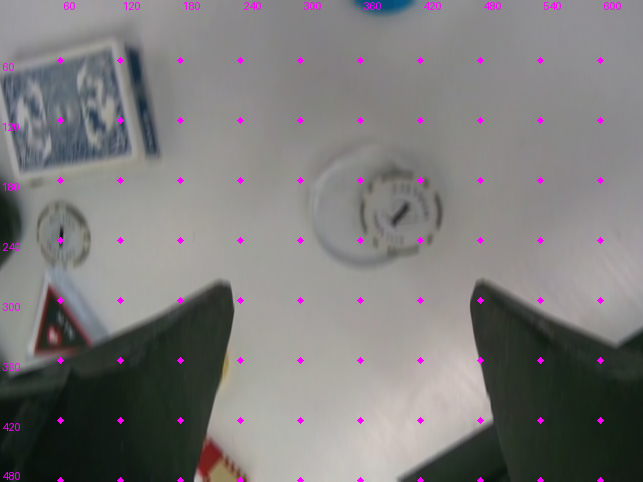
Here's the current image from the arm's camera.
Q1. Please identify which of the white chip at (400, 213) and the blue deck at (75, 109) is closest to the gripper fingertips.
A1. the white chip

